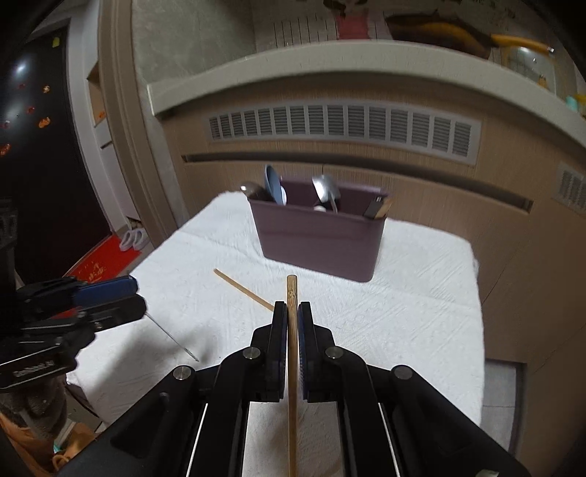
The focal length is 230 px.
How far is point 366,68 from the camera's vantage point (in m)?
0.249

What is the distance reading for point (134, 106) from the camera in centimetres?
42.1

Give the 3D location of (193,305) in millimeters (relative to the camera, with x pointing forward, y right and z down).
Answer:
(301, -143, 81)

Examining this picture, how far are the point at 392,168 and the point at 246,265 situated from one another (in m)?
0.309

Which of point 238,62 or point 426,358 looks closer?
point 426,358

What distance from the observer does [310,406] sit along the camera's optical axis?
0.185m

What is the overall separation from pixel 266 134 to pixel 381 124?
23.6cm

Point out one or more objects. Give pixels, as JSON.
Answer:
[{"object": "wooden chopstick", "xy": [292, 294]}]

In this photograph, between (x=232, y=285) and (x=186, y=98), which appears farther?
(x=186, y=98)

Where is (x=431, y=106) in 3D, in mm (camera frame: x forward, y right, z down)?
(254, 222, -228)

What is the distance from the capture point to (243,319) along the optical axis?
27.7 centimetres

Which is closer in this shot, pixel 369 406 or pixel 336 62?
pixel 369 406

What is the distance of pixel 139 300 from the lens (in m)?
0.122

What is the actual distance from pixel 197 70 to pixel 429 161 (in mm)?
783

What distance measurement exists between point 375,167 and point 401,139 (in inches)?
3.10

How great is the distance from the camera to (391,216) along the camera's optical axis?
0.411 m

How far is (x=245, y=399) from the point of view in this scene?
5.9cm

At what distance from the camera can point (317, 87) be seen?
0.323 m
